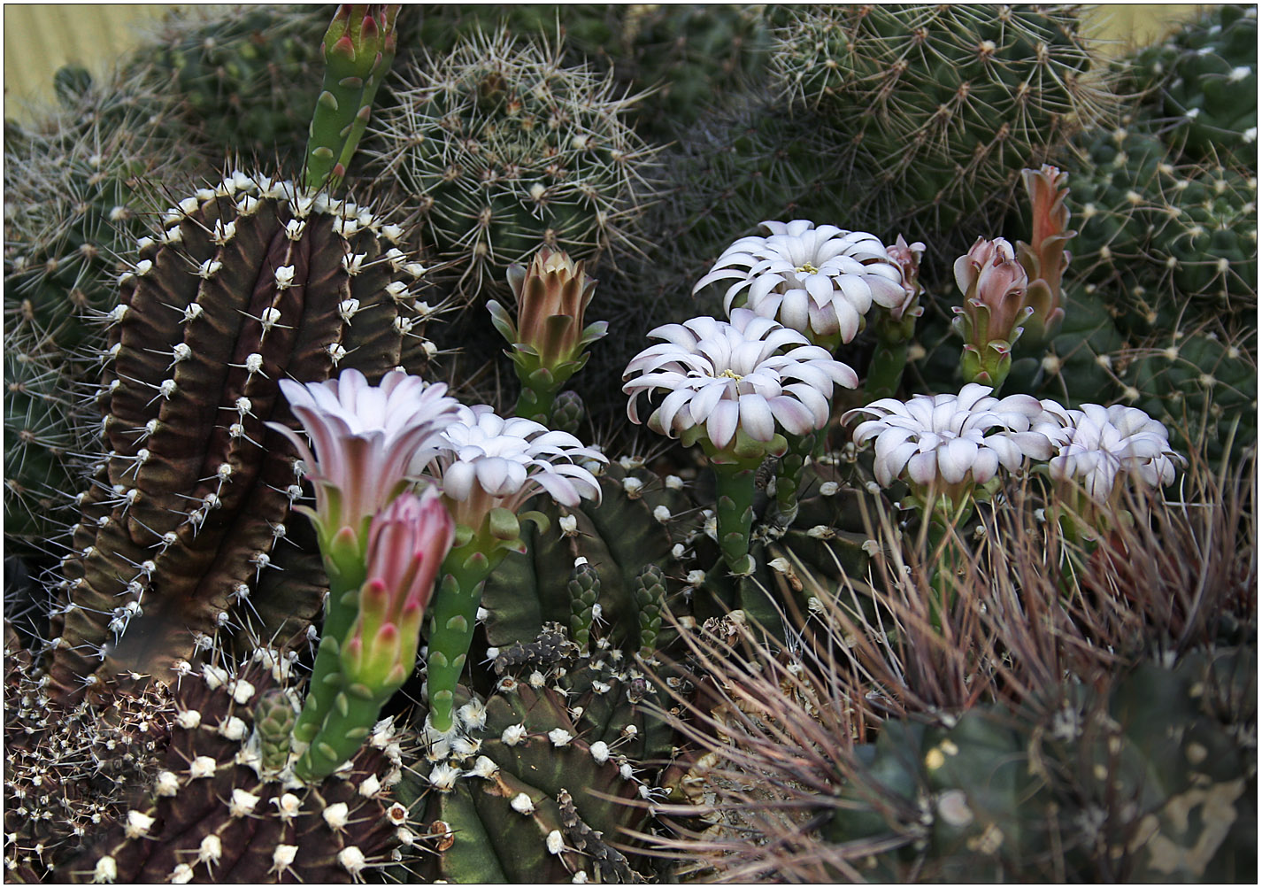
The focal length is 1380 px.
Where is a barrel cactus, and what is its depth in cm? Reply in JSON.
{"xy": [512, 156], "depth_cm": 32.1}
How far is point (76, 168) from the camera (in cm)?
34.4
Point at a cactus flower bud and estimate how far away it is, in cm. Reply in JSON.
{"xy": [397, 591], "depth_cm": 19.9}
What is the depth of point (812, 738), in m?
0.223
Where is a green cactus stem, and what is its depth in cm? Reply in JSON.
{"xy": [462, 607], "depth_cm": 23.7}
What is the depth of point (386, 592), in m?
0.199
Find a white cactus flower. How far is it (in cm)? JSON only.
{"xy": [734, 379], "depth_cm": 24.6}
